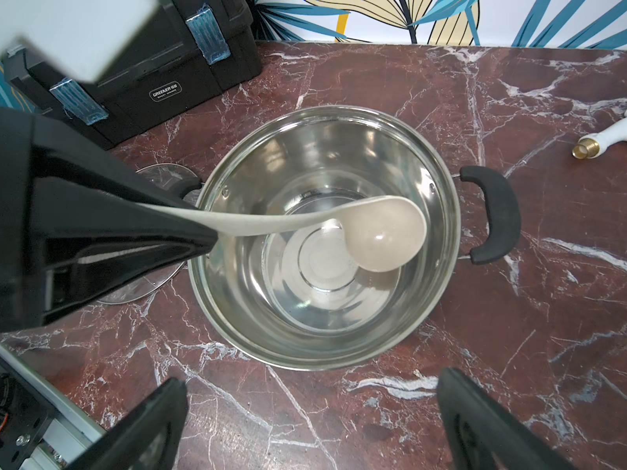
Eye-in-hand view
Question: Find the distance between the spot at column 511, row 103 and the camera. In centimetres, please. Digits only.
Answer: 39.6

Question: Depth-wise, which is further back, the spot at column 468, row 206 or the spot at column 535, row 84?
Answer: spot at column 535, row 84

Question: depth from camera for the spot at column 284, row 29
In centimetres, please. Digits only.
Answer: 59.7

